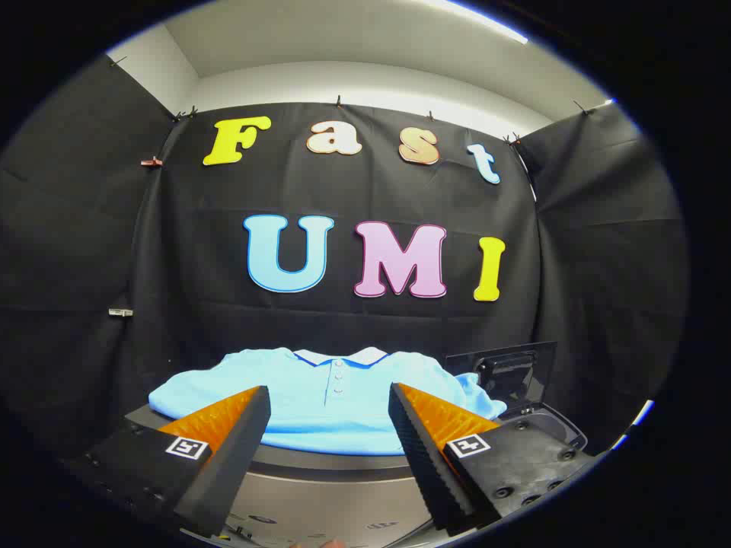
Question: Of pixel (282, 434) and pixel (486, 291), which sits deeper in the scene? Reply in plain English.
Answer: That would be pixel (486, 291).

Question: Would you say the light blue polo shirt near (326, 396) or the spot near (509, 370) is farther from the camera? Reply in plain English.
Answer: The spot near (509, 370) lies farther out.

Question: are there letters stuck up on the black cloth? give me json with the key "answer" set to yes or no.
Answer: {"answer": "yes"}

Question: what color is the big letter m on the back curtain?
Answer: the letter m is pinkish purple.

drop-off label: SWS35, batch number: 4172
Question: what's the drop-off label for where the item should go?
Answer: the drop-off label is SWS35.

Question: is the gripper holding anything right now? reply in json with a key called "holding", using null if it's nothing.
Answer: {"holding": null}

